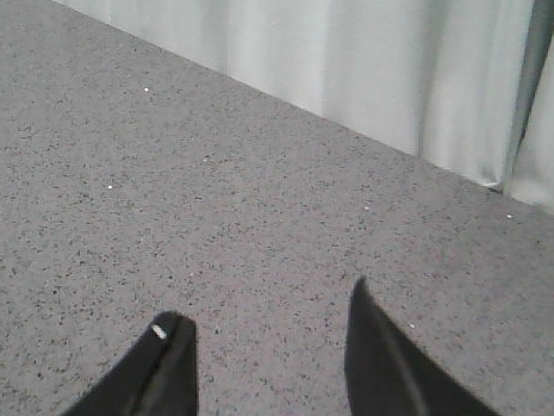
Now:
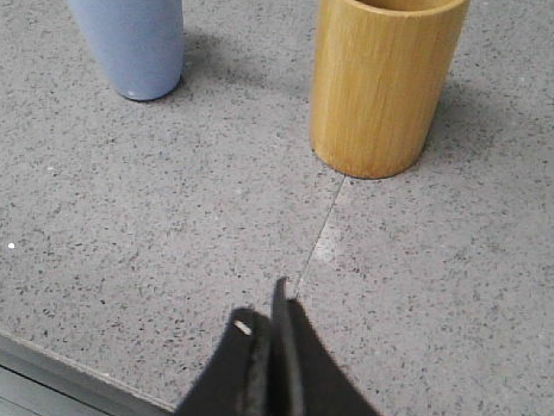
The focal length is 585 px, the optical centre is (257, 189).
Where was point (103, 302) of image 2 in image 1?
out of view
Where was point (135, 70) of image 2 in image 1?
out of view
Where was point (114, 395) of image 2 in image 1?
out of view
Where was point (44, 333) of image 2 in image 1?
out of view
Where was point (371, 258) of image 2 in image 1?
out of view
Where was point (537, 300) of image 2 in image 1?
out of view
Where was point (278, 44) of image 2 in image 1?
out of view
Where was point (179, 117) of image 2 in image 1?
out of view
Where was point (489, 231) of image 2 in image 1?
out of view
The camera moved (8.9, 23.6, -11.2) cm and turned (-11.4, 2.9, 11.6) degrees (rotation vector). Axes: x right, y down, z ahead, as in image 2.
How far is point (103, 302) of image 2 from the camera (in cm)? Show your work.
In image 1: out of view, so can't triangulate
Estimated depth ≈ 34.8 cm
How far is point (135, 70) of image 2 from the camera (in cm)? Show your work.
In image 1: out of view, so can't triangulate
Estimated depth ≈ 41.5 cm
